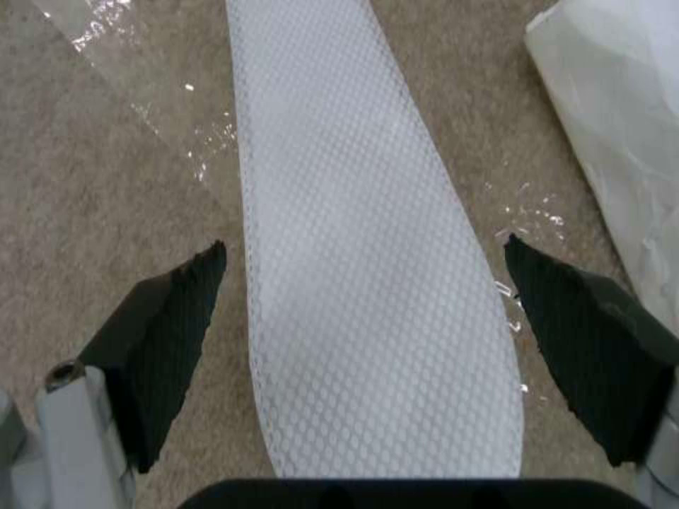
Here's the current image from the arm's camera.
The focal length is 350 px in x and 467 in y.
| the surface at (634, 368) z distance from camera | 7.4 centimetres |
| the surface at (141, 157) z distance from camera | 19.2 centimetres |
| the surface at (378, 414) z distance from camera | 13.4 centimetres |
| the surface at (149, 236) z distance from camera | 18.0 centimetres |
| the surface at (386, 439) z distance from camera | 13.1 centimetres |
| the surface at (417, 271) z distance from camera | 15.0 centimetres |
